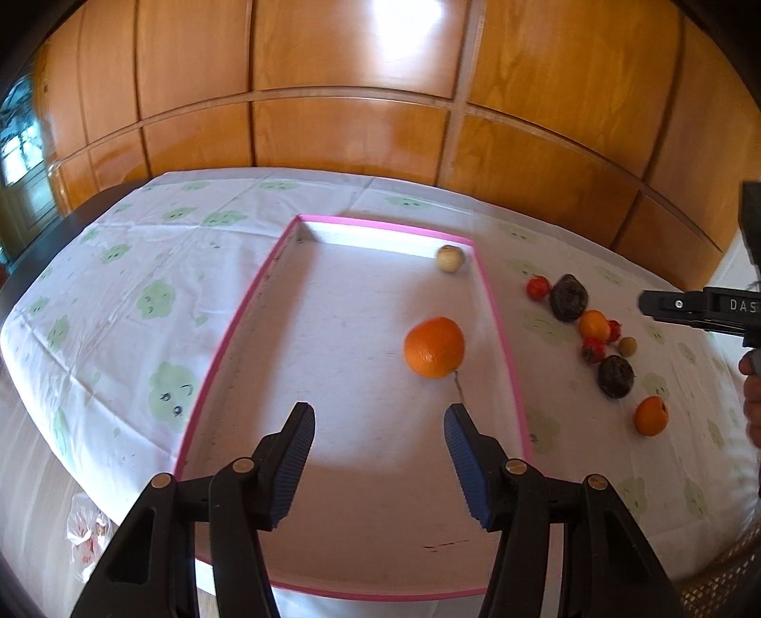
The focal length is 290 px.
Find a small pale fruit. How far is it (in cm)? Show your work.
Pixel: (450, 258)
Edge pixels: (435, 255), (464, 263)
Span in pixels = sqrt((464 - 435)^2 + (263 - 255)^2) = 30 px
Real span ≈ 2.9 cm
Distance from the camera = focal length * real span / span in pixels = 290 * 2.9 / 30 = 28.0 cm
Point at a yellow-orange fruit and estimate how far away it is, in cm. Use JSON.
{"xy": [595, 326], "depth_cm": 23.9}
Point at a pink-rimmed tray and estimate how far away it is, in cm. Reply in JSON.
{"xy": [494, 326], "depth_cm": 20.9}
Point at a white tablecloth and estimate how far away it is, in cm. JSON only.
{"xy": [143, 266], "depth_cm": 25.9}
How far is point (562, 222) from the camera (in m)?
0.446
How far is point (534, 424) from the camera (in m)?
0.186
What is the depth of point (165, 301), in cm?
22.5
